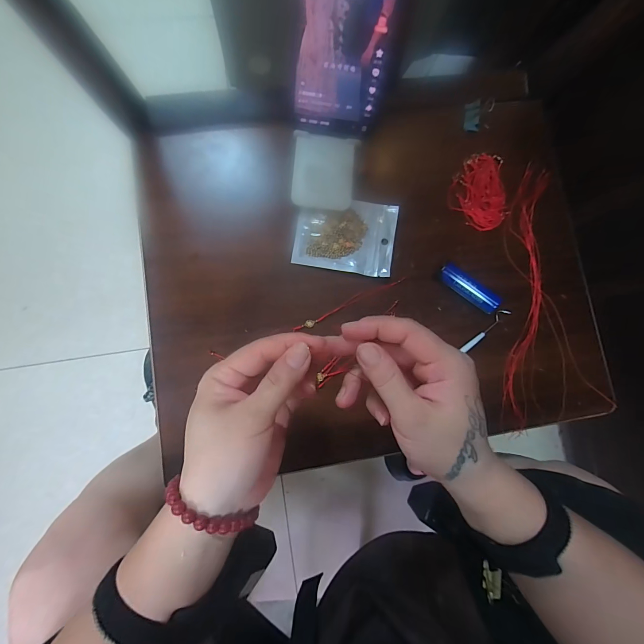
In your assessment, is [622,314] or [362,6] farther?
[622,314]

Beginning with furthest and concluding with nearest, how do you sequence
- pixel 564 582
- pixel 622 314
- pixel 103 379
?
1. pixel 103 379
2. pixel 622 314
3. pixel 564 582

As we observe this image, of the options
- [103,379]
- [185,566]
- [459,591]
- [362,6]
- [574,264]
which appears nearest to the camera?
[185,566]

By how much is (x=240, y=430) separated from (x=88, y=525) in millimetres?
192

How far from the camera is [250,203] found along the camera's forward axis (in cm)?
36.5

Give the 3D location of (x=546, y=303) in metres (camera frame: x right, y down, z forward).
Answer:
(0.252, -0.021, 0.371)

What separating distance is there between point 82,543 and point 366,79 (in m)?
0.446

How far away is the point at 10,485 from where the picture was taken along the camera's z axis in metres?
0.675

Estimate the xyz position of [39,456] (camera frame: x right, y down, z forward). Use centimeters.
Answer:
(-59.0, 28.0, 69.1)

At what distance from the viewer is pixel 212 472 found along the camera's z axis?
197mm

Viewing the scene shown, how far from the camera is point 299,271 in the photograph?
0.357 m

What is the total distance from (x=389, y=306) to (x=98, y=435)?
0.697 m

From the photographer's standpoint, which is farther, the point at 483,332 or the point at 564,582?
the point at 483,332

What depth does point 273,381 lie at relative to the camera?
211 millimetres

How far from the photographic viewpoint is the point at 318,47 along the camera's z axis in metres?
0.271

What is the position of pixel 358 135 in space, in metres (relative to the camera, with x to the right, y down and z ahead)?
(0.035, -0.180, 0.319)

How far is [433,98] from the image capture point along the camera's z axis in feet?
2.129

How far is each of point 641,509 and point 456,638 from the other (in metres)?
0.480

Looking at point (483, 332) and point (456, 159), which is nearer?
point (483, 332)

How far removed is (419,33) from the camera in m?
0.606

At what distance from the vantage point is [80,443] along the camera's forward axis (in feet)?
2.277

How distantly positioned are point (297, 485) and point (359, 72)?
2.408 feet

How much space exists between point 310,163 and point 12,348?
79.6 cm
